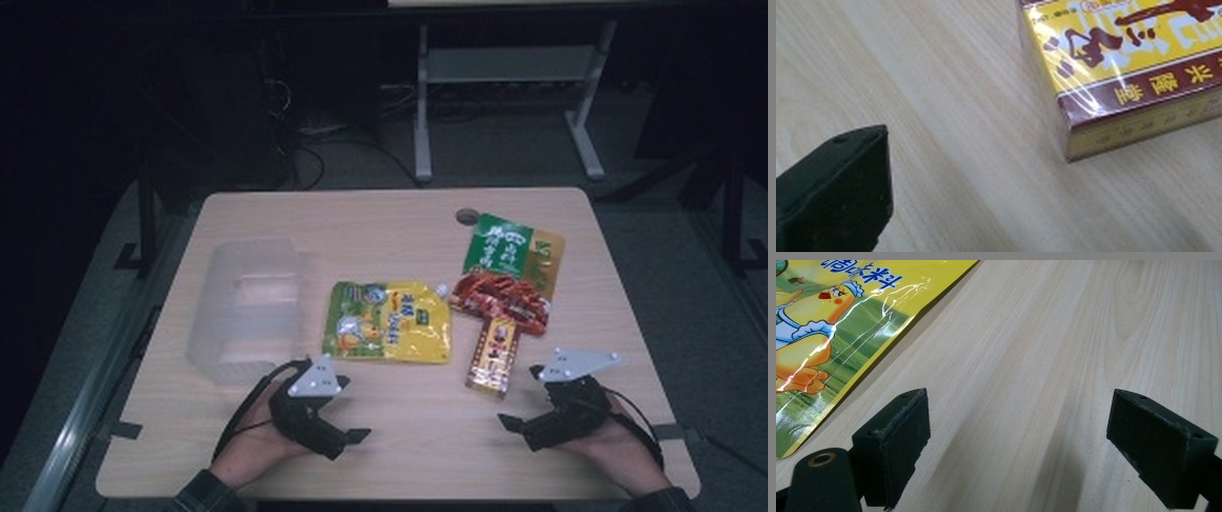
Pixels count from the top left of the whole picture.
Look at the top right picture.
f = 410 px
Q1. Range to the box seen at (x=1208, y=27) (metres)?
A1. about 0.117 metres

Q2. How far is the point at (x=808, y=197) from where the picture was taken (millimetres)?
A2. about 64 millimetres

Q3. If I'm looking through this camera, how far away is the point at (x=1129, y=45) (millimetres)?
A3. about 118 millimetres

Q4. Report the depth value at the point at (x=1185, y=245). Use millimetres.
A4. about 112 millimetres

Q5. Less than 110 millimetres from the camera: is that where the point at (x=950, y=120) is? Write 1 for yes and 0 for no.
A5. 0

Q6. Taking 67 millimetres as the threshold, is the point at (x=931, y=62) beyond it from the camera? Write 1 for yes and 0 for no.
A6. 1

